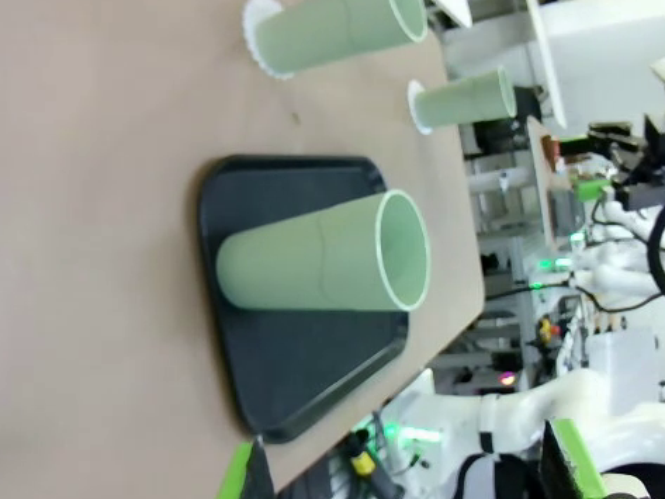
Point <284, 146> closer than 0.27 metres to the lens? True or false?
false

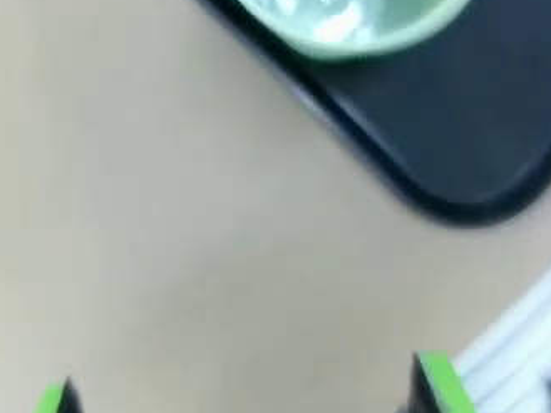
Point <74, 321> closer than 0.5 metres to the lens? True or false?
true

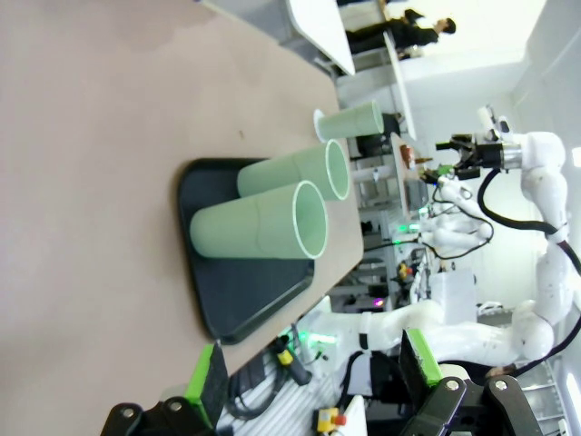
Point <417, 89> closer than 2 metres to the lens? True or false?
false

